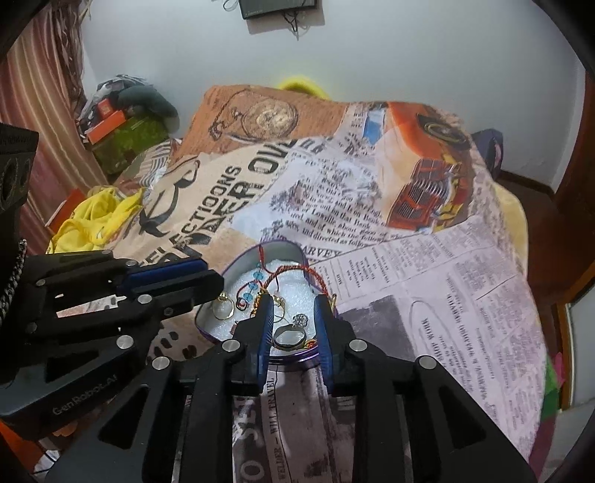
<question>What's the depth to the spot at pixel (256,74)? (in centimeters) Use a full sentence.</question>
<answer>From the lens, the spot at pixel (256,74) is about 105.8 cm away.</answer>
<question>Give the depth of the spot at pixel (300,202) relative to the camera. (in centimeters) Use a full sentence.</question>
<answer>The depth of the spot at pixel (300,202) is 24.2 cm.</answer>
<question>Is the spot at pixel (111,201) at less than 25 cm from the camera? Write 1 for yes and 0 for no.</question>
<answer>0</answer>
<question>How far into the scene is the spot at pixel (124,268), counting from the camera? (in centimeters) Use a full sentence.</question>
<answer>Relative to the camera, the spot at pixel (124,268) sits at a depth of 10.5 cm.</answer>
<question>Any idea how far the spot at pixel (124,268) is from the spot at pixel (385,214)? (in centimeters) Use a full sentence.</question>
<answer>The Euclidean distance from the spot at pixel (124,268) to the spot at pixel (385,214) measures 24.7 cm.</answer>
